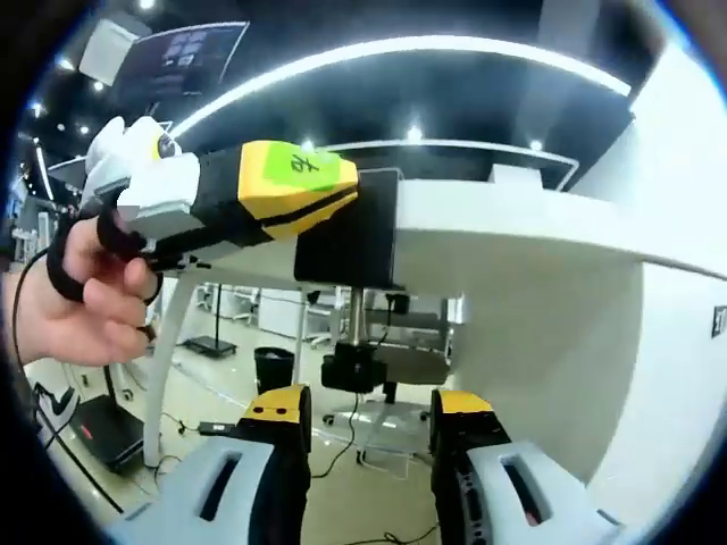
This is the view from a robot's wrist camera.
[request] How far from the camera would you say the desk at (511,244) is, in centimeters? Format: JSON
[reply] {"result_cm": 10.3}
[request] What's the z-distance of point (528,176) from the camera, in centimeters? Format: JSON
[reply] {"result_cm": 265.9}
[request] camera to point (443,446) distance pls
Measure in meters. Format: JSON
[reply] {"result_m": 0.060}
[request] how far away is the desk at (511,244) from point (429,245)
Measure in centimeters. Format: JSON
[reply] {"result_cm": 4.3}
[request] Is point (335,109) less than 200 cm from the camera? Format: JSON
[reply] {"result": false}
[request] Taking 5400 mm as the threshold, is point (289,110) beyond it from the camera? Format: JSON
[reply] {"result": false}
